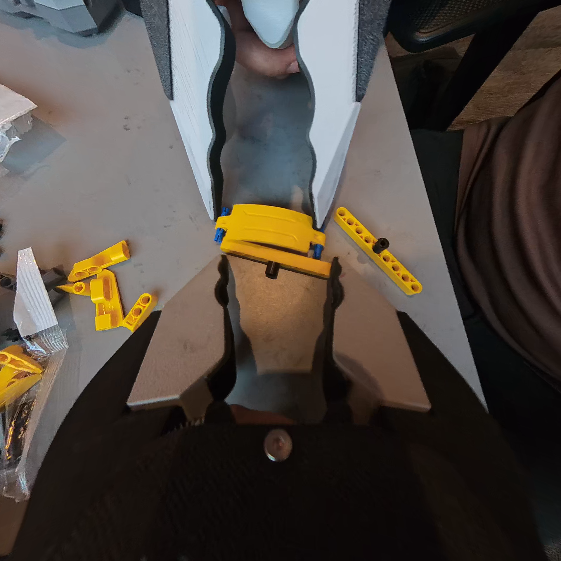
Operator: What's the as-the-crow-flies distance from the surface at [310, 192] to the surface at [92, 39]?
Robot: Around 9.3 inches.
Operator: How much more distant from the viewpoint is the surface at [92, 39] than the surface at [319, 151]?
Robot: Around 2.9 inches.
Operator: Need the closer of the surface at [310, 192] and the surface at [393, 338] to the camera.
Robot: The surface at [393, 338].
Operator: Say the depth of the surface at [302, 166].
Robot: Around 6.7 inches.
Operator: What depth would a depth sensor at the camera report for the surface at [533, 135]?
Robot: Around 7.6 inches.
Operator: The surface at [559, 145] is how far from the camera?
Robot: Around 7.0 inches.
